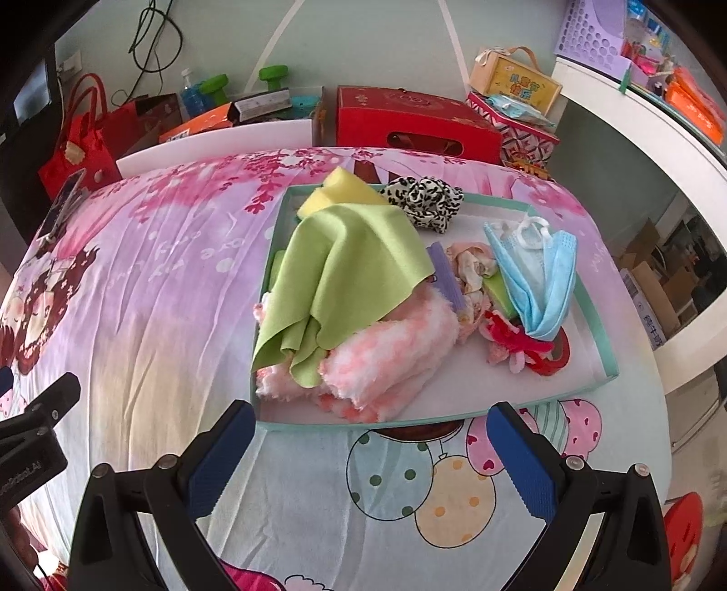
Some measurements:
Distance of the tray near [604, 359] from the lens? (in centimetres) About 18.8 cm
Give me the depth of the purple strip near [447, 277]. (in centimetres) About 19.5 cm
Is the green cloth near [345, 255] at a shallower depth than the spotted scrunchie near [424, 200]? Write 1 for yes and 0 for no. 1
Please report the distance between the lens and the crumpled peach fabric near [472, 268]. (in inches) About 7.6 in
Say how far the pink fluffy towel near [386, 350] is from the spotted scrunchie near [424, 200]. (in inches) About 6.5 in
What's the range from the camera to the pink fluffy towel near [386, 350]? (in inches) About 5.7 in
